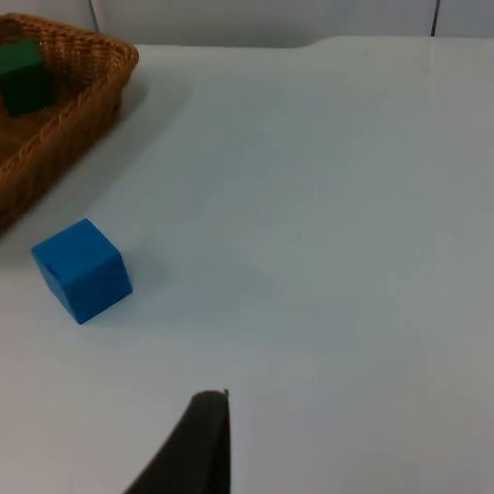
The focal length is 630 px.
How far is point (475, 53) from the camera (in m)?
0.687
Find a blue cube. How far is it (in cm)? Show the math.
Position in the image: (82, 271)
Edge pixels: (61, 232), (107, 308)
Size in pixels = √((107 - 61)² + (308 - 232)²) = 89 px
Physical size ≈ 6.8 cm
Depth = focal length × physical size / size in pixels = 630 × 6.8 / 89 = 48.1 cm
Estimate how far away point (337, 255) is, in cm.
51.1
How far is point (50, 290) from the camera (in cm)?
50.4
